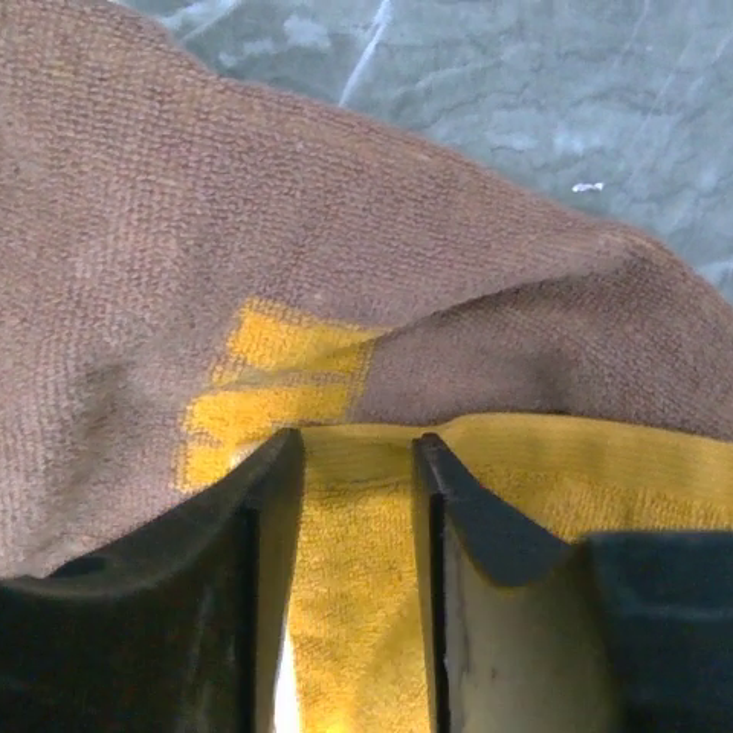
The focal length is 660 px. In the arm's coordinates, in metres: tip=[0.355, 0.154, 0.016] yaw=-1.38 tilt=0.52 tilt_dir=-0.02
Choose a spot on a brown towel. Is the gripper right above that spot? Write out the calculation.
Brown towel: at (92, 260)
Where the gripper would land: (354, 438)
Error right in the image: about -0.047 m
Error up in the image: about 0.047 m
Image right, in the arm's axes = (cos(yaw), sin(yaw)) = (cos(-1.38), sin(-1.38)) = (0.190, -0.982)
Image up, in the arm's axes = (-sin(yaw), cos(yaw)) = (0.982, 0.190)
Move = error right * image right + error up * image up = -0.047 * (0.190, -0.982) + 0.047 * (0.982, 0.190) = (0.037, 0.055) m
Goal = tip + move = (0.355, 0.154) + (0.037, 0.055) = (0.392, 0.209) m
Length of the move = sqrt(0.037^2 + 0.055^2) = 0.066 m
Lined up (within 0.02 m)? 0.066 >= 0.02, so no
